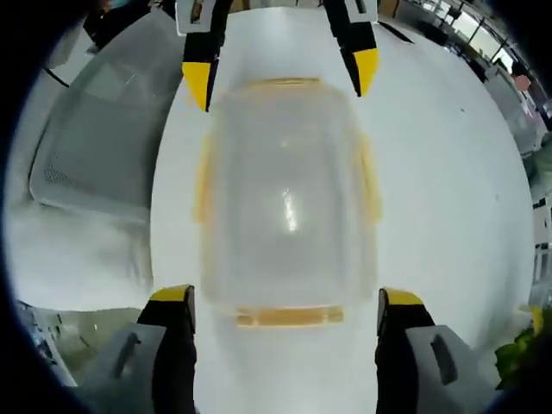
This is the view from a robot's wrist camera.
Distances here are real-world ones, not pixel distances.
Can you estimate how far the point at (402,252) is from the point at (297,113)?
19.9 centimetres
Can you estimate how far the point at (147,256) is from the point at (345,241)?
22.7 centimetres
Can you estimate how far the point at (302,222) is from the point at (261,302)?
8.7 centimetres
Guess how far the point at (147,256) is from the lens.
17.2 centimetres
